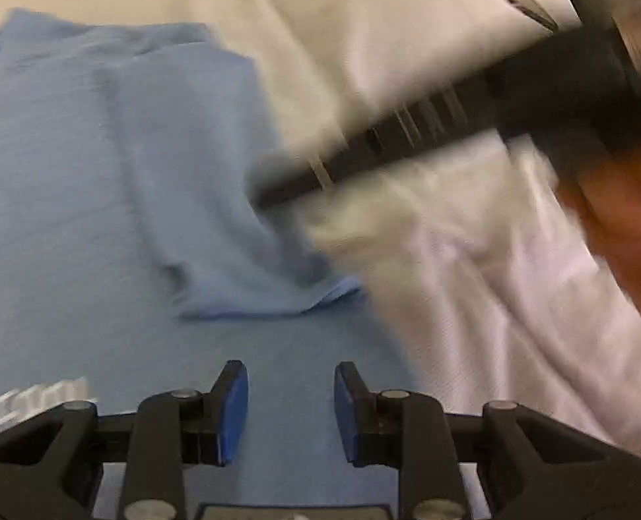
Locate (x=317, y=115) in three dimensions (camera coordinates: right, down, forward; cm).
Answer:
(-0.1, -7.8, 25.8)

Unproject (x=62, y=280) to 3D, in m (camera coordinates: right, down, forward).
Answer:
(-0.092, 0.007, 0.158)

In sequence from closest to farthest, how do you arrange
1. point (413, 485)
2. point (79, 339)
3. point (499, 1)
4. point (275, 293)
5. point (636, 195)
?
1. point (413, 485)
2. point (636, 195)
3. point (79, 339)
4. point (275, 293)
5. point (499, 1)

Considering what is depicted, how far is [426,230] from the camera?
0.780 feet

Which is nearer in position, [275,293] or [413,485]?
[413,485]

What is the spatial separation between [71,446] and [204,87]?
19.7cm

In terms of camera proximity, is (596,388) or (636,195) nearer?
(636,195)

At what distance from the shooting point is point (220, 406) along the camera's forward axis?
98mm

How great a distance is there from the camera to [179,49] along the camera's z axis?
23.8 centimetres

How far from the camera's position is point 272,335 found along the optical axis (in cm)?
17.9

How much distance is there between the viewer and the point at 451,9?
0.314m

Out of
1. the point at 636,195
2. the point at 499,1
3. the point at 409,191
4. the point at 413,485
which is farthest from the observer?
the point at 499,1

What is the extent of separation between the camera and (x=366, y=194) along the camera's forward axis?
24.1 centimetres

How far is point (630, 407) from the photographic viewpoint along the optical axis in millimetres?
217

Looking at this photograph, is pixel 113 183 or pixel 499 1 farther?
pixel 499 1

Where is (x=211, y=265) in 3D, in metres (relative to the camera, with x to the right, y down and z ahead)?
(-0.041, 0.002, 0.182)

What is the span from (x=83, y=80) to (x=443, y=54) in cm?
22.3

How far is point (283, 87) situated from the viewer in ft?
0.855

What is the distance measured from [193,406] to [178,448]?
0.065ft

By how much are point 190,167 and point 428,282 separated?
117 mm

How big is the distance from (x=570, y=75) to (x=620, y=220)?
0.161ft

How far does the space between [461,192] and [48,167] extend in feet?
0.691

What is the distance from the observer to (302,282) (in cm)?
19.6
